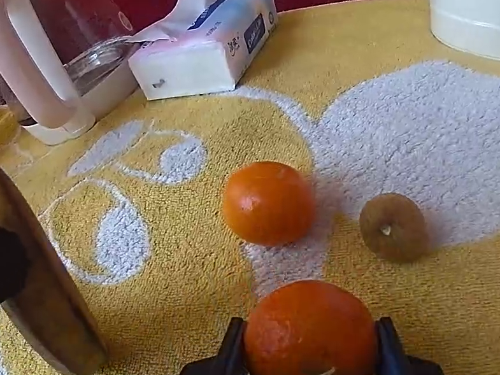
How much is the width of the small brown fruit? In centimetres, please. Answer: ~2.5 cm
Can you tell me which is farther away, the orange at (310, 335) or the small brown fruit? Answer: the small brown fruit
